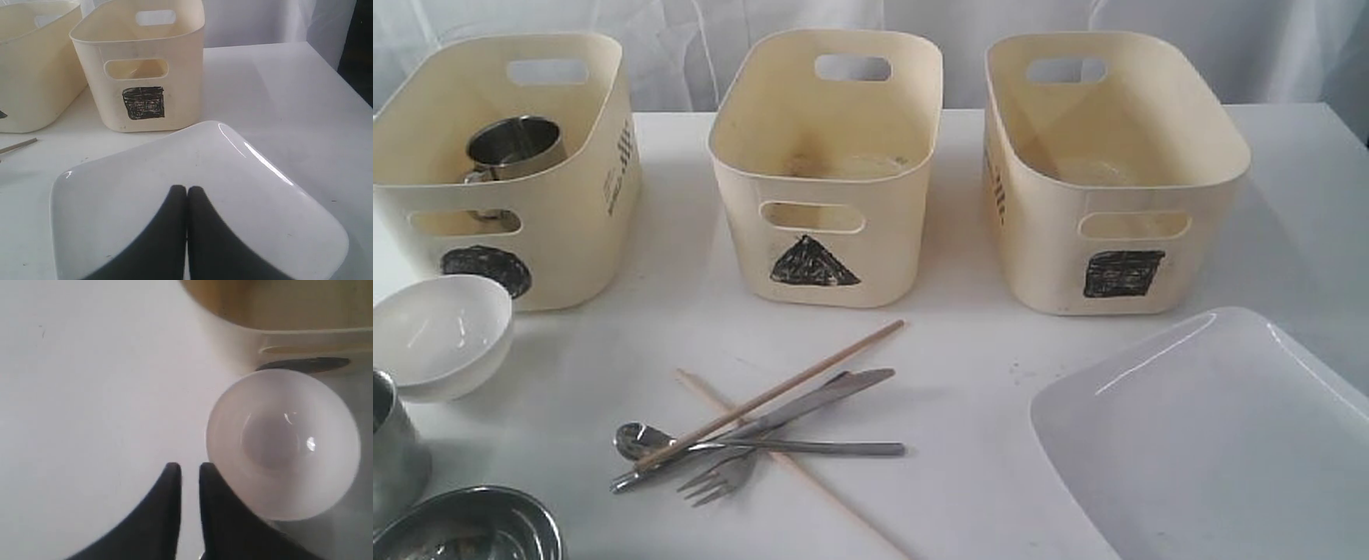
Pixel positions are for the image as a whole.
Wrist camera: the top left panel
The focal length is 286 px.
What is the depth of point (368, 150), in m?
0.374
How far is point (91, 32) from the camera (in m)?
0.412
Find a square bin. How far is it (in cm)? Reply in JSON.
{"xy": [180, 87], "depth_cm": 36.5}
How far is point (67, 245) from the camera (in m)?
0.279
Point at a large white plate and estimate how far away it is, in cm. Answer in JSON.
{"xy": [116, 193], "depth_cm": 33.1}
